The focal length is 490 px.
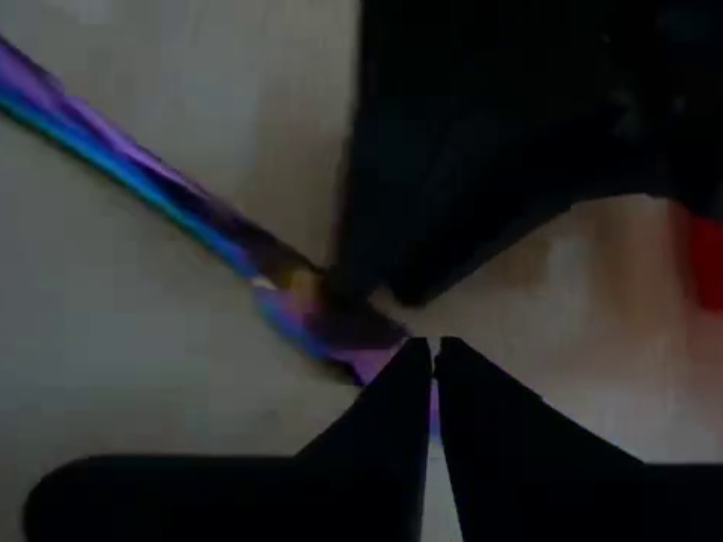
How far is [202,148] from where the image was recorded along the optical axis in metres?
0.126

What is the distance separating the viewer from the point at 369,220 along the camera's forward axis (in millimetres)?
127

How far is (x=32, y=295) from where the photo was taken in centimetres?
10.2

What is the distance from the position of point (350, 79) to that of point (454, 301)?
0.075 meters

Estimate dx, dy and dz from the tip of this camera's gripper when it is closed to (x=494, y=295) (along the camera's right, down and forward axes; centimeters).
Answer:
(2.7, -1.1, 4.5)

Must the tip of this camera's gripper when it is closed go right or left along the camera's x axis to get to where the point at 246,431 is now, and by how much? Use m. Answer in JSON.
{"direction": "left", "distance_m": 0.041}

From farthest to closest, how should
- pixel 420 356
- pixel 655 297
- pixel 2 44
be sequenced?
pixel 655 297, pixel 2 44, pixel 420 356

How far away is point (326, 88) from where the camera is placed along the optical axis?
0.482 feet

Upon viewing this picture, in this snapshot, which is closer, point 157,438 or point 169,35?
point 157,438

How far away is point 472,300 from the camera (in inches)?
5.88

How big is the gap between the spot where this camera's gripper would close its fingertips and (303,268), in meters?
0.041

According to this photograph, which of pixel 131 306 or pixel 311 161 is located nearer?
pixel 131 306

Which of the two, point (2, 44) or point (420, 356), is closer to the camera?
point (420, 356)

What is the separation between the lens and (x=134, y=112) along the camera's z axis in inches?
4.78

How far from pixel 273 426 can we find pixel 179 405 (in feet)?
0.070

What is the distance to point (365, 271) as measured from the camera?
5.20 inches

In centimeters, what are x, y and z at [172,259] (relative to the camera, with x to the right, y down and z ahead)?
(-4.4, -0.3, 11.5)

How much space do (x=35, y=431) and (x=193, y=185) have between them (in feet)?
0.203

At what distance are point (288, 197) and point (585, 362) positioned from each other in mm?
113

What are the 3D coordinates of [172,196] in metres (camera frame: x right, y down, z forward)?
(-0.045, -0.018, 0.119)

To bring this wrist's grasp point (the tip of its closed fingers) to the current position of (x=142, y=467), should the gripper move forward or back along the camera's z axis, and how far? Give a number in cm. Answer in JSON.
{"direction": "back", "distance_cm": 7.3}

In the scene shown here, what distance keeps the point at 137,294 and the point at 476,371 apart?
7.5cm

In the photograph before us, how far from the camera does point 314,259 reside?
0.427ft

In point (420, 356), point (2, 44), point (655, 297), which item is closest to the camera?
point (420, 356)

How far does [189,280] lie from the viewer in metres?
0.116

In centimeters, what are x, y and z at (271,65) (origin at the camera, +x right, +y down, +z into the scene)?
(-2.6, -5.9, 14.2)

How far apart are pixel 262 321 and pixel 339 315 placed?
2.0cm
